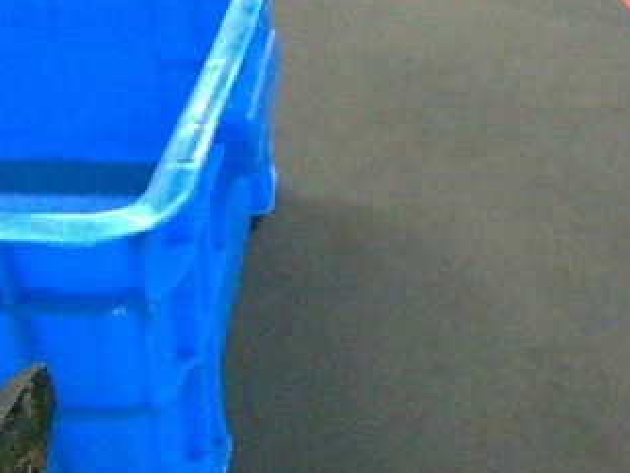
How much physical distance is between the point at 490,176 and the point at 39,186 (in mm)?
322

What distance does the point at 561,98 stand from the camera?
0.745 m

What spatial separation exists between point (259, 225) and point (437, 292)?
128 mm

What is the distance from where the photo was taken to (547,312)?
469mm

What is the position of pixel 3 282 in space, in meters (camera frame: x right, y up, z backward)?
(-0.090, -0.013, -0.235)

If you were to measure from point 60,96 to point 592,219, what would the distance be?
37.1 cm

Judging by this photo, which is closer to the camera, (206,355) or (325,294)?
(206,355)

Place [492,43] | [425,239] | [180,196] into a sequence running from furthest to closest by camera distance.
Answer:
1. [492,43]
2. [425,239]
3. [180,196]

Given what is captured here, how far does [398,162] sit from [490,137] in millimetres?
92

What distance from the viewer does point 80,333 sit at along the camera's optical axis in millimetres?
252

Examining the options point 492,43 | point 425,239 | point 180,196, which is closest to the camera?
point 180,196

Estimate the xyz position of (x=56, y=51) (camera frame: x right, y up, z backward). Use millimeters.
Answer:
(-171, 122, -534)

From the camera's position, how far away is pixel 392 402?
0.406 m

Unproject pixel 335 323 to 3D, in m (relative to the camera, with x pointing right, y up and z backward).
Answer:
(0.011, -0.048, -0.456)

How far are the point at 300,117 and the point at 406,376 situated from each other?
1.077 feet

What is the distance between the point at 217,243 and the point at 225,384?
3.69 inches

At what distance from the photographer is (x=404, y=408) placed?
40.2cm

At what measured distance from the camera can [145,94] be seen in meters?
0.548

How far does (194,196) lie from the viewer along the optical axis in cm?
26.7

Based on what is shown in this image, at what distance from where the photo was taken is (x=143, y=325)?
0.835 feet

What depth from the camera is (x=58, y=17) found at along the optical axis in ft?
1.705

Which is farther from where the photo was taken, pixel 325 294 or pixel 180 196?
pixel 325 294

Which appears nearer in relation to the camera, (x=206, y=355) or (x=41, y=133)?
(x=206, y=355)
